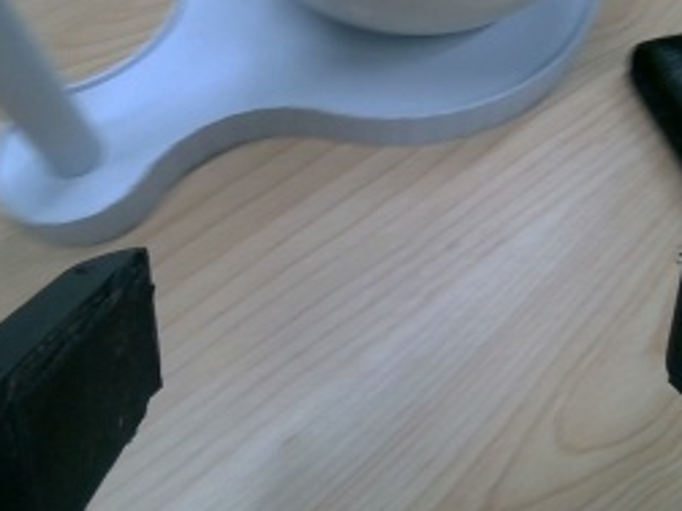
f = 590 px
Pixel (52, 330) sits 7.1 centimeters from the camera.
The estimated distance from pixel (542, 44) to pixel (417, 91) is 5.1 centimeters.
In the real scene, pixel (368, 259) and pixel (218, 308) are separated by 5.0 centimeters, point to point.
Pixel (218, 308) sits 18.7 centimeters from the camera.
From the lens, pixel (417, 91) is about 20.6 centimeters away.
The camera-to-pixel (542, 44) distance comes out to 21.3 centimeters.
